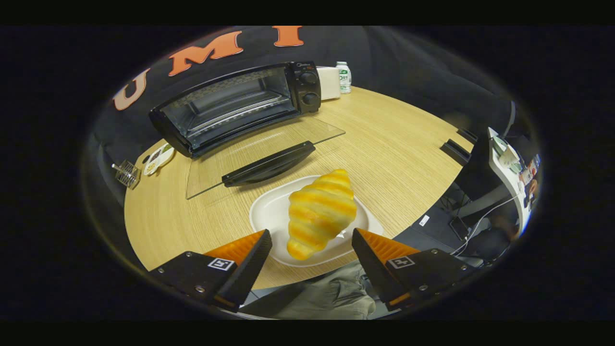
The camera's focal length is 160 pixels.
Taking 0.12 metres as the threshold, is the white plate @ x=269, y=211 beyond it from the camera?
yep
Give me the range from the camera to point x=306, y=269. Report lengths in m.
0.167 metres
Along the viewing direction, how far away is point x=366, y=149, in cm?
27.5 centimetres
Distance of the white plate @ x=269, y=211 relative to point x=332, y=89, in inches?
17.9 inches
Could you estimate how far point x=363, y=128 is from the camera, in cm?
31.9 centimetres
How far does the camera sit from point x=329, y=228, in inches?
5.8 inches
